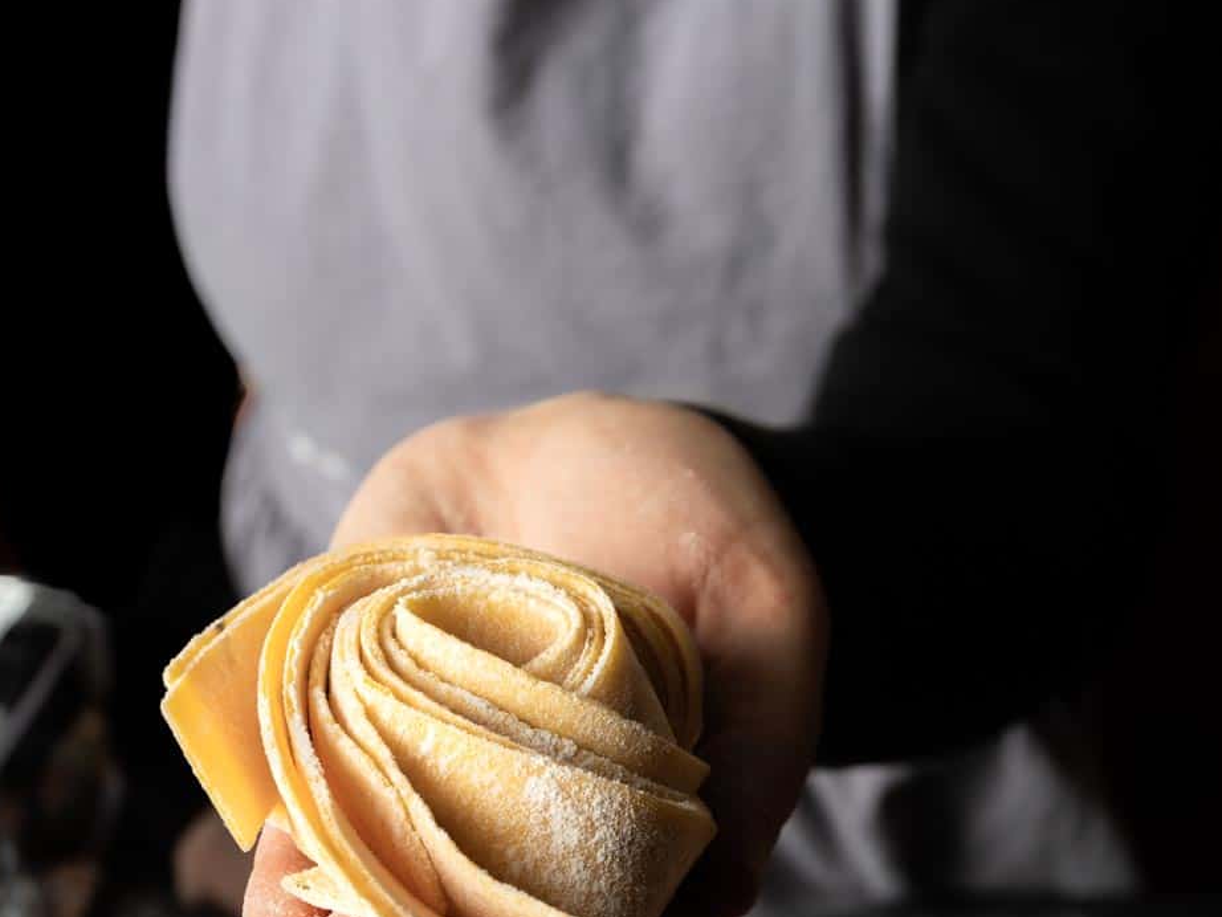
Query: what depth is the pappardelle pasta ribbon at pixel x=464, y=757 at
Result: Close to 63.7 cm.
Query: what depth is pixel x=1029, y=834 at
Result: Close to 102.8 cm.
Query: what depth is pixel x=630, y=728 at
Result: Close to 64.1 cm.
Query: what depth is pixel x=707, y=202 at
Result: Close to 94.1 cm.
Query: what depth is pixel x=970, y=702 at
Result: Close to 82.3 cm.
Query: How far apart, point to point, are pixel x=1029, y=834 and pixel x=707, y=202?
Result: Straight line: 21.1 cm.
